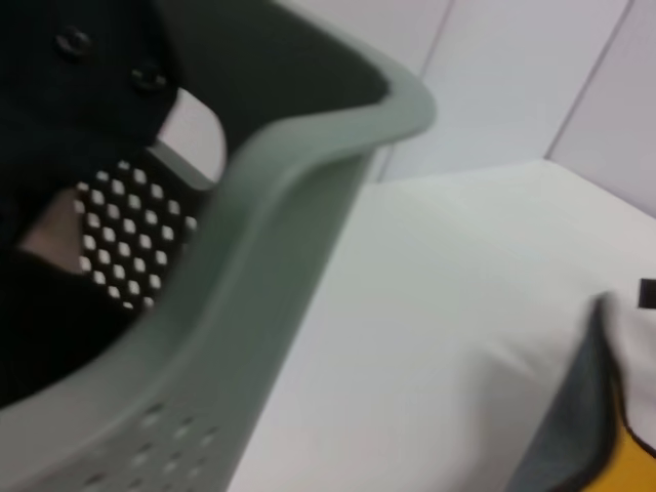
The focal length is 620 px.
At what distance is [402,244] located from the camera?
0.556 meters

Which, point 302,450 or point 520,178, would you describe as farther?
point 520,178

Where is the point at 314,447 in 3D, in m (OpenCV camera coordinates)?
(-0.004, 0.109, 0.345)

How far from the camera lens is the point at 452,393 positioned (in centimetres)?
41.8

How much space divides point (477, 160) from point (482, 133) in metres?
0.038

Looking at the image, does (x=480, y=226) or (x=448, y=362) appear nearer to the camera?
(x=448, y=362)

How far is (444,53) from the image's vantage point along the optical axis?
602mm

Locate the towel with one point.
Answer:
(606,442)

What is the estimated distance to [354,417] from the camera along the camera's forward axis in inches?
14.59

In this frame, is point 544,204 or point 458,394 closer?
point 458,394

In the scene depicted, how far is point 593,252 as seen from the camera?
66.7 centimetres

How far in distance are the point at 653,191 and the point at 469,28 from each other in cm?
38.4

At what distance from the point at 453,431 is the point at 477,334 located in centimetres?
10.7

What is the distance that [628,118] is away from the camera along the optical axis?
2.646 feet

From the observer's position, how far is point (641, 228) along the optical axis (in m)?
0.774

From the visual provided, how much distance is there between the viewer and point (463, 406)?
41.0cm

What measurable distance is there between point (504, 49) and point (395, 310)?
1.151 ft

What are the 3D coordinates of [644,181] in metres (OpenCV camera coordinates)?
(0.419, -0.087, 0.819)
